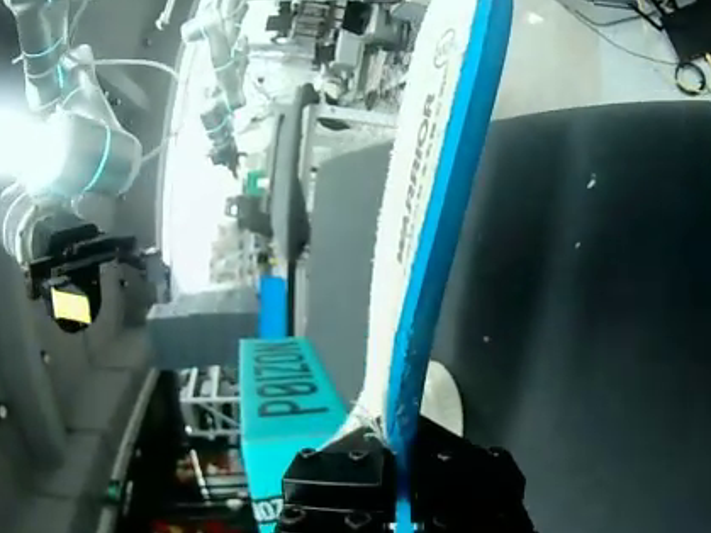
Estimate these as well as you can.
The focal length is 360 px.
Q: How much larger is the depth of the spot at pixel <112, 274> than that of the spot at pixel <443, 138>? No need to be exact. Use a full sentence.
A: Measured from the camera, the spot at pixel <112, 274> sits behind the spot at pixel <443, 138> by 4.3 m.
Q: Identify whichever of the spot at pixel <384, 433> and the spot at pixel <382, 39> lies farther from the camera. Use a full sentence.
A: Of the spot at pixel <384, 433> and the spot at pixel <382, 39>, the one sitting further away is the spot at pixel <382, 39>.
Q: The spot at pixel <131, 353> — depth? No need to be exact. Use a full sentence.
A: Seen from the camera, the spot at pixel <131, 353> lies at a depth of 4.5 m.
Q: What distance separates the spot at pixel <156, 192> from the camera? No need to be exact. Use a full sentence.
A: From the viewpoint of this photo, the spot at pixel <156, 192> is 4.9 m away.
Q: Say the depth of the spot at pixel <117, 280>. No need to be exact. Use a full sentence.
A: The z-distance from the camera to the spot at pixel <117, 280> is 4.6 m.
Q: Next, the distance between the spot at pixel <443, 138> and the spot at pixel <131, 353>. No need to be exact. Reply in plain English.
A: Straight-line distance, the spot at pixel <443, 138> to the spot at pixel <131, 353>: 5.7 m.
